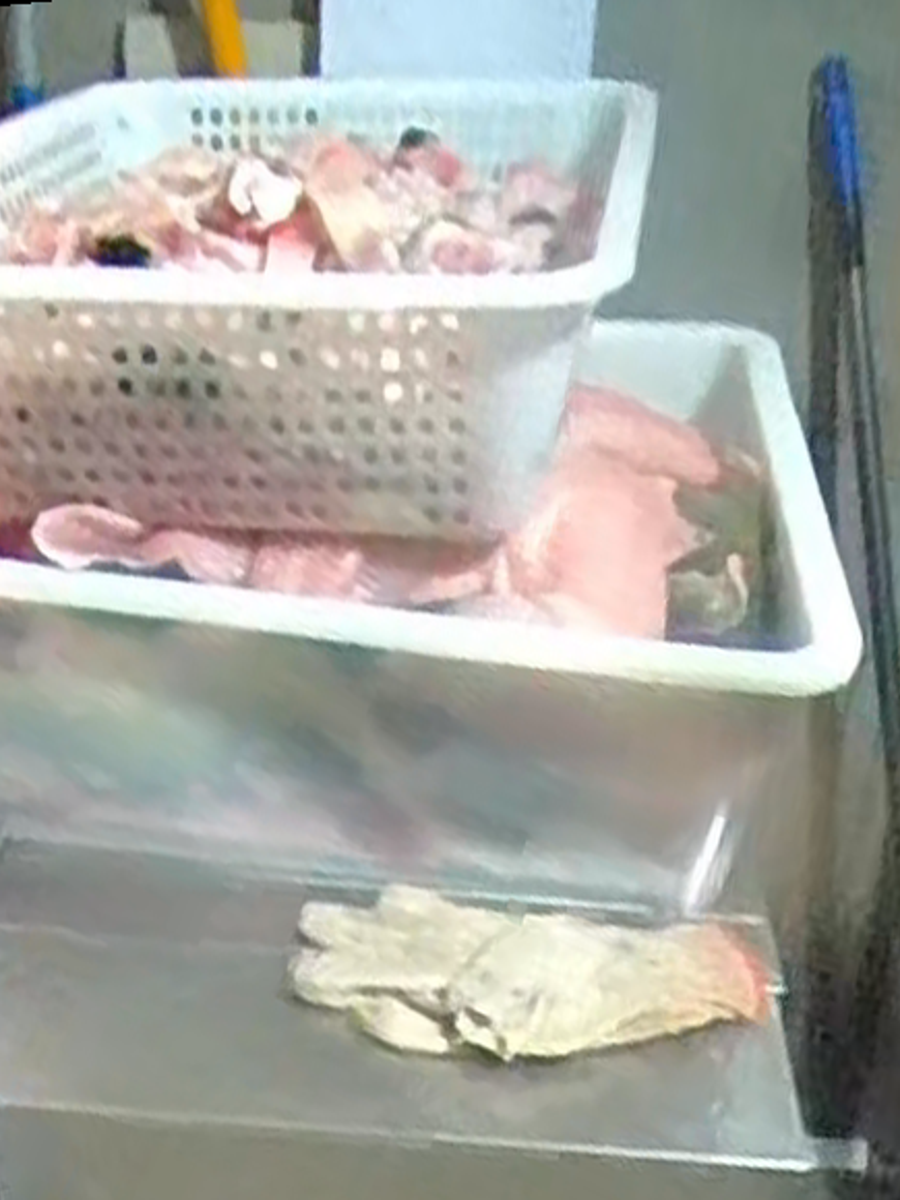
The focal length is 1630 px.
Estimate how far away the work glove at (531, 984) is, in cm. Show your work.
Opposite edges: (292, 956), (771, 1014)
Physical size ≈ 20.0 cm
Apparent size = √((771 - 292)² + (1014 - 956)²) = 482 px
Depth = focal length · physical size / apparent size = 1630 · 20.0 / 482 = 67.6 cm
